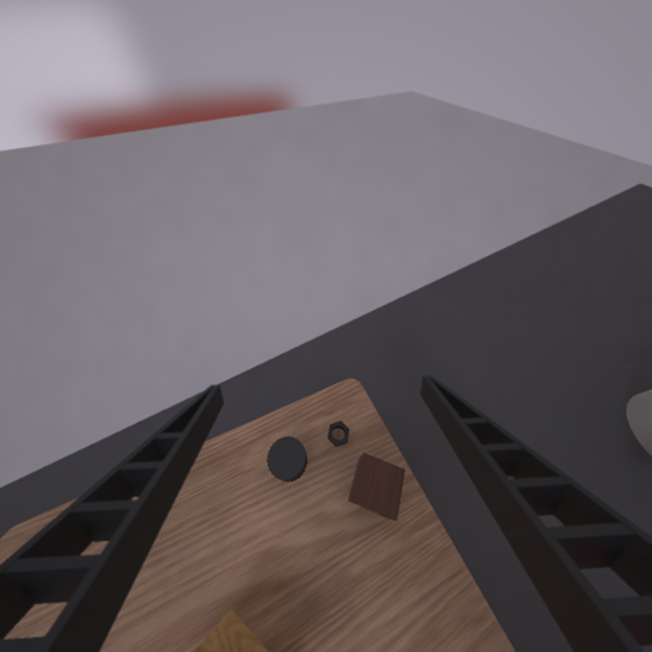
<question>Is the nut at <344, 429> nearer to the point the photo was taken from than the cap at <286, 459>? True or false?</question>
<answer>false</answer>
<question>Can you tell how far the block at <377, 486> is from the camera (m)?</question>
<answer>Depth: 0.153 meters.</answer>
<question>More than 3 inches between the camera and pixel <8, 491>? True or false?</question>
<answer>true</answer>
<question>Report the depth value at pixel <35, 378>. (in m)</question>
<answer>Somewhere near 1.094 meters.</answer>
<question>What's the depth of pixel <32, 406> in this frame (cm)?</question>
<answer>About 102.1 centimeters from the camera.</answer>
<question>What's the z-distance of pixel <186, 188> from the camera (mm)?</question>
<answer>Around 2168 millimeters.</answer>
